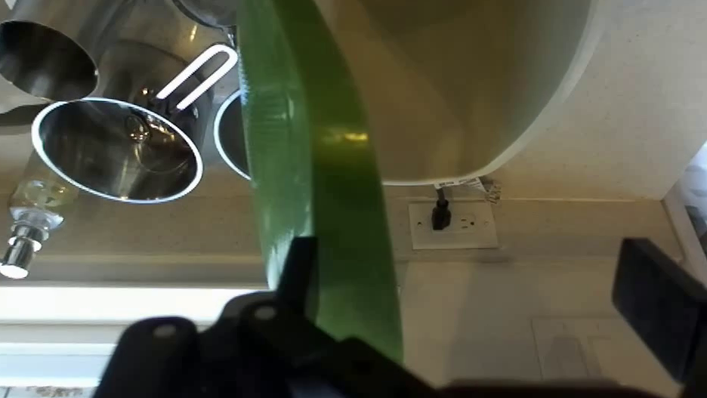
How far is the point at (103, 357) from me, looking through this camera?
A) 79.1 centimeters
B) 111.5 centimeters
A)
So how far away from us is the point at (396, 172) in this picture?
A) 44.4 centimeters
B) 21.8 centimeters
A)
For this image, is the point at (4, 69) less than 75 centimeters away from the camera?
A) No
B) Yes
B)
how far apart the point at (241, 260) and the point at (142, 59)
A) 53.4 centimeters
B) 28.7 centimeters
B)
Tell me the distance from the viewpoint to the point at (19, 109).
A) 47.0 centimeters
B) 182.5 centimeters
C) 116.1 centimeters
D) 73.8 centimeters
D)
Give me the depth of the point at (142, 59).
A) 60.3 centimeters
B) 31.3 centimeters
A)
